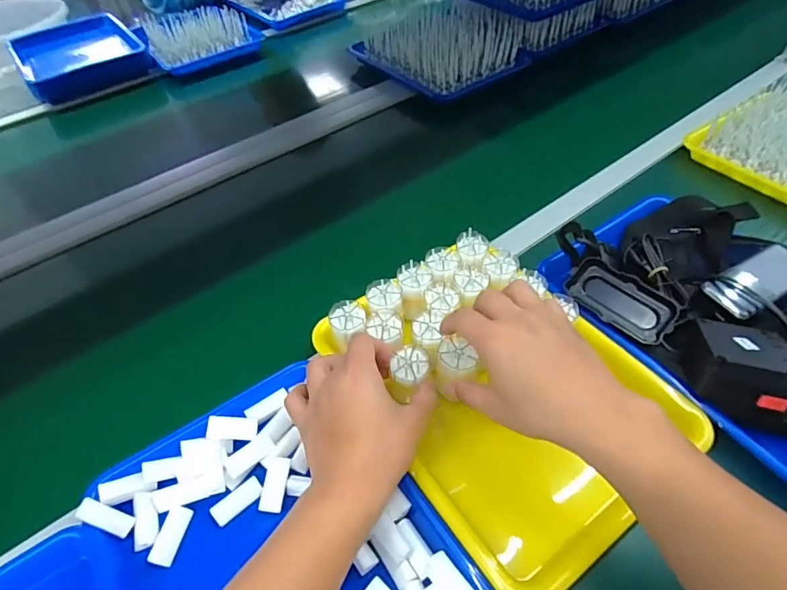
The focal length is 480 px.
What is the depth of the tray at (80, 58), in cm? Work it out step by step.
Endpoints: (21, 77), (143, 41)
Physical size ≈ 29.3 cm
Size in the image = √((143 − 21)² + (77 − 41)²) = 127 px
Depth = focal length × physical size / size in the image = 480 × 29.3 / 127 = 110.7 cm
